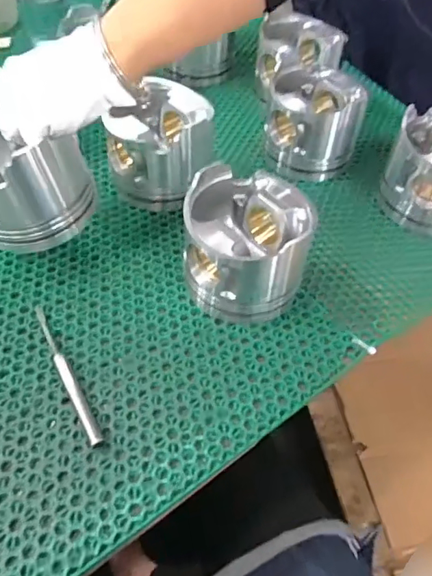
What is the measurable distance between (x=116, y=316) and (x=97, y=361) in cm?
4.9

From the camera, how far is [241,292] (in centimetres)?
44.7

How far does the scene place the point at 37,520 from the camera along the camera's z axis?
35.4cm

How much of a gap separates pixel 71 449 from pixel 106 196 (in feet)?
0.939

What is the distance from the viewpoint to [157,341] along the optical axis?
45.0cm

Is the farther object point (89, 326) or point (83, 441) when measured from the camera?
point (89, 326)

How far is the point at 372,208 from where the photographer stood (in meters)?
0.576

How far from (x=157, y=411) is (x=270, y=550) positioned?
220mm

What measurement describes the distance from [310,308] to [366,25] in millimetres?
537

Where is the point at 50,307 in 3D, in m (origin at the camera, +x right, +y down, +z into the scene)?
(-0.152, 0.019, 0.466)

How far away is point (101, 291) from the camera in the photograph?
1.574 ft

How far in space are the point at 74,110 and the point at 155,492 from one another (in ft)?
0.965

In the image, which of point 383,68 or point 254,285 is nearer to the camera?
point 254,285

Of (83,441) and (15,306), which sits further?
(15,306)

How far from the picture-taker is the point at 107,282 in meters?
0.487

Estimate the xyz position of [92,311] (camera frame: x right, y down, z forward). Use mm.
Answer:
(-113, 22, 466)

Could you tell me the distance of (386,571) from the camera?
845mm

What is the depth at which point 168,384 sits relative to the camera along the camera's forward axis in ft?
1.390

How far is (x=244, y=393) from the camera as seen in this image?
0.420 m

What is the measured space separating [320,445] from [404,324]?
555 mm

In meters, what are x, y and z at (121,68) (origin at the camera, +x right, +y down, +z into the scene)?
(-0.073, -0.168, 0.391)

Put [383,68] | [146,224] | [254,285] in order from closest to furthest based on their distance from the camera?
[254,285] → [146,224] → [383,68]

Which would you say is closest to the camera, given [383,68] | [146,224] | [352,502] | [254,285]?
[254,285]
